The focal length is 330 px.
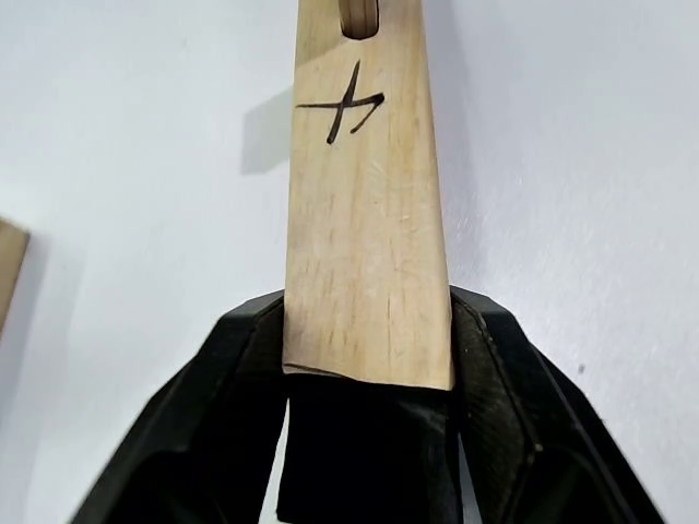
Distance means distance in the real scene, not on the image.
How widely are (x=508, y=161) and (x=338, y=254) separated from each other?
0.241 ft

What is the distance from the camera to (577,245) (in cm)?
10.5

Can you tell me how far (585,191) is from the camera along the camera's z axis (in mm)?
110

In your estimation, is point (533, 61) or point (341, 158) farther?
point (533, 61)

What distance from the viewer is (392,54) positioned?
10.0 centimetres

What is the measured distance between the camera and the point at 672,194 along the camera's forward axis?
10.7cm

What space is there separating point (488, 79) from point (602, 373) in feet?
0.361

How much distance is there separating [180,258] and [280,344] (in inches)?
2.82

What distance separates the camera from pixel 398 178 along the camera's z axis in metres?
0.091

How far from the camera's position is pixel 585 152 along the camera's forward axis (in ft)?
0.375

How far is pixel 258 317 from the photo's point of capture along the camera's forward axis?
0.250ft

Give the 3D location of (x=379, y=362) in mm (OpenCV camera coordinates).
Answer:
(4, 20, 76)

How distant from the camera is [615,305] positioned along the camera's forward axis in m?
0.099

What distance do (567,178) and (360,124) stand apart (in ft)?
0.237

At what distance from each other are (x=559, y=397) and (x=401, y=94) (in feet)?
0.286

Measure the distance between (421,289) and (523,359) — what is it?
2.8 cm

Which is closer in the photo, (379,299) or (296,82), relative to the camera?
(379,299)

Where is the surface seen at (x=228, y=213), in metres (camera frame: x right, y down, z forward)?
(-0.054, -0.026, 0.132)

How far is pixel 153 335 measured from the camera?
123mm

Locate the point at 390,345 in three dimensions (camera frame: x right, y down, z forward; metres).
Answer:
(0.006, 0.016, 0.077)

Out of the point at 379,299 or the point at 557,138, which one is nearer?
the point at 379,299
